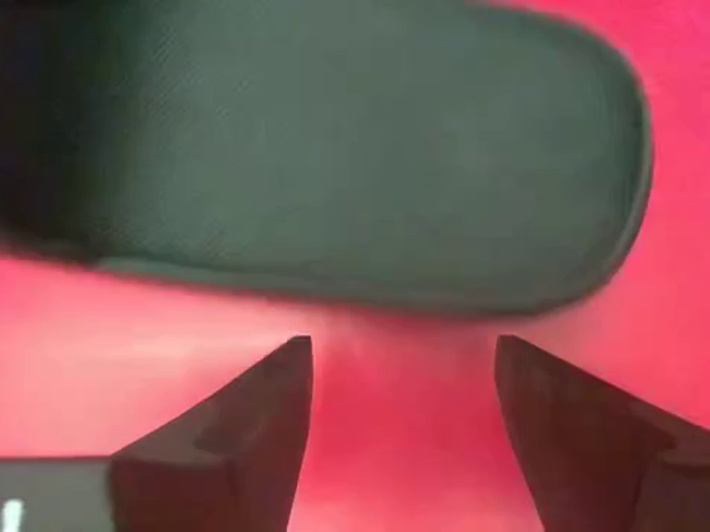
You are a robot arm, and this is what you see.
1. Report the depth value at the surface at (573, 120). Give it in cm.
12.7
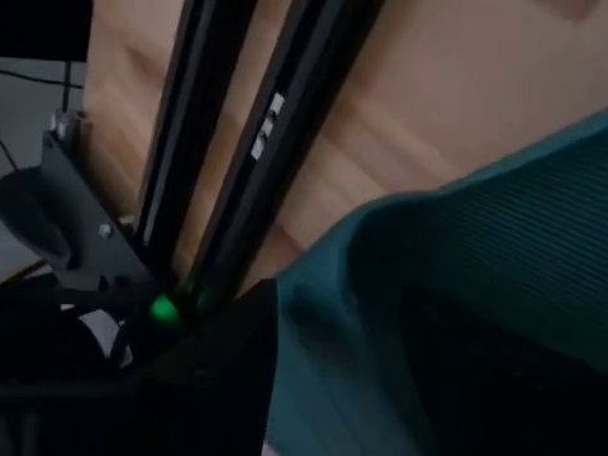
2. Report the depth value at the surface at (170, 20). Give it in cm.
20.3
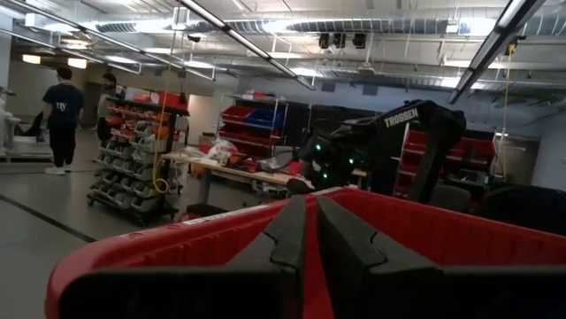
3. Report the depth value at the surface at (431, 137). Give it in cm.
74.2
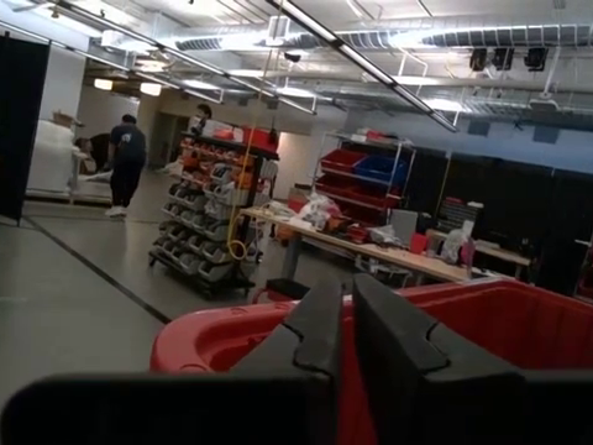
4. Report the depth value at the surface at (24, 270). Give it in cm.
279.9
